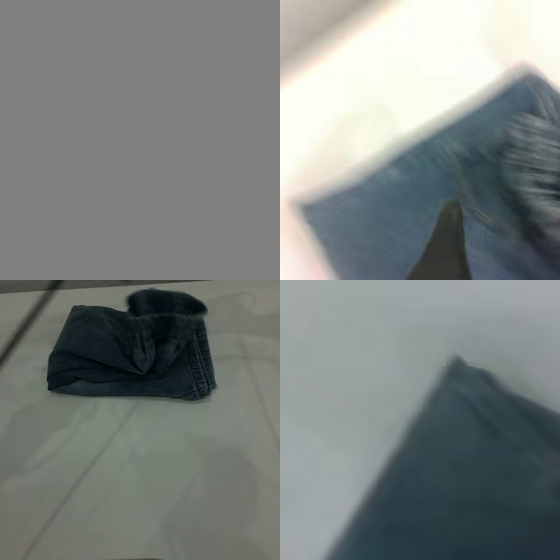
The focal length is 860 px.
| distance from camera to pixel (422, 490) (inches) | 16.5 |
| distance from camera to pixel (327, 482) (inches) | 17.9 |
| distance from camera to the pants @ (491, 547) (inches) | 15.5 |
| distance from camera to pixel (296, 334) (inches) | 19.8 |
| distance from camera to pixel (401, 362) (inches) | 18.0 |
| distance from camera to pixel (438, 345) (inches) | 17.7 |
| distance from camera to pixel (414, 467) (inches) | 16.7 |
